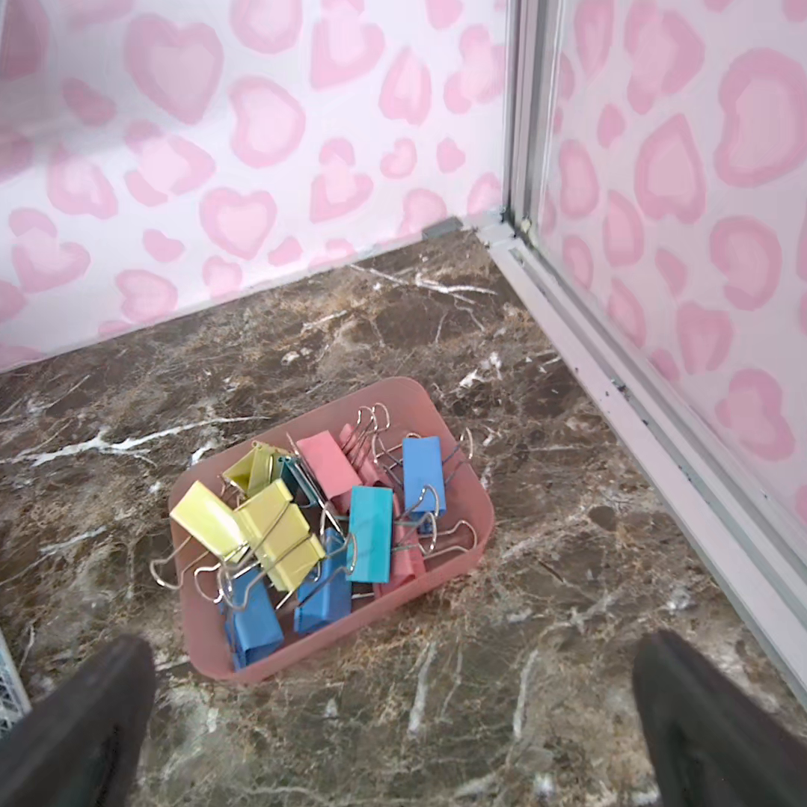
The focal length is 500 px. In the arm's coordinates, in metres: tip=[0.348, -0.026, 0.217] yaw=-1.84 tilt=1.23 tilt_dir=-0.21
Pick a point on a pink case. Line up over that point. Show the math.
Pink case: pixel (461, 489)
Going straight down, the gripper lands at: (452, 805)
Error right in the picture: about 0.018 m
Error up in the picture: about 0.143 m
Picture right, in the arm's axes = (cos(yaw), sin(yaw)) = (cos(-1.84), sin(-1.84)) = (-0.266, -0.964)
Picture up, in the arm's axes = (-sin(yaw), cos(yaw)) = (0.964, -0.266)
Move = error right * picture right + error up * picture up = 0.018 * (-0.266, -0.964) + 0.143 * (0.964, -0.266) = (0.133, -0.055) m
Goal = tip + move = (0.348, -0.026) + (0.133, -0.055) = (0.481, -0.081) m
Length of the move = sqrt(0.133^2 + (-0.055)^2) = 0.144 m
Lined up before the move (within 0.02 m)? 0.144 >= 0.02, so no
